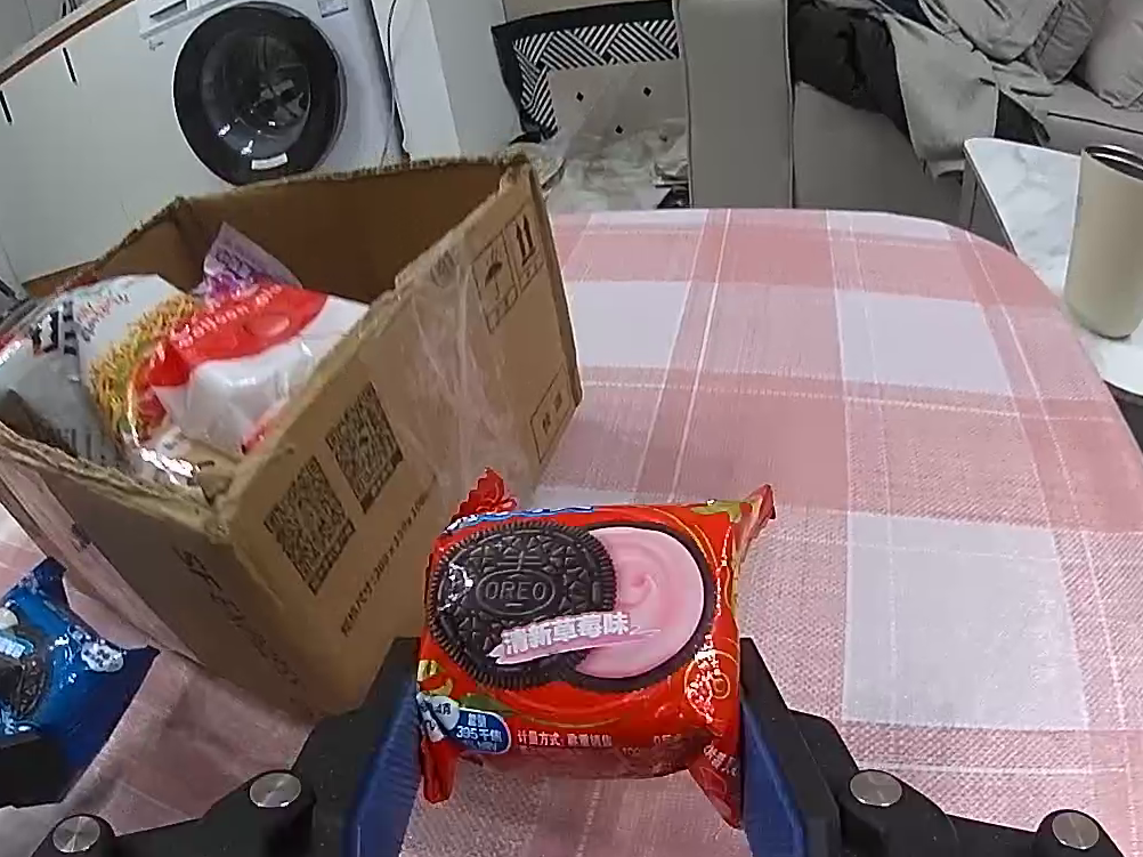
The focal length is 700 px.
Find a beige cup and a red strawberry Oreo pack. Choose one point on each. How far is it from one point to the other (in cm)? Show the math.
Beige cup: at (1123, 244), depth ≈ 34.9 cm
Red strawberry Oreo pack: at (586, 632), depth ≈ 10.5 cm
Difference across the image ≈ 42.0 cm
Depth difference = 34.9 - 10.5 = 24.4 cm
Total distance = sqrt(difference across the image^2 + depth difference^2) = sqrt(42.0^2 + 24.4^2) = 48.6 cm
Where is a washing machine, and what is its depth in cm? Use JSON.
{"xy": [265, 62], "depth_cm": 136.9}
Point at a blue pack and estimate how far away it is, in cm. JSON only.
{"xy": [42, 666], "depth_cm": 14.4}
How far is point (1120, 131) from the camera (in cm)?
86.3
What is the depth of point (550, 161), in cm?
169.6
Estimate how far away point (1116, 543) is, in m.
0.19
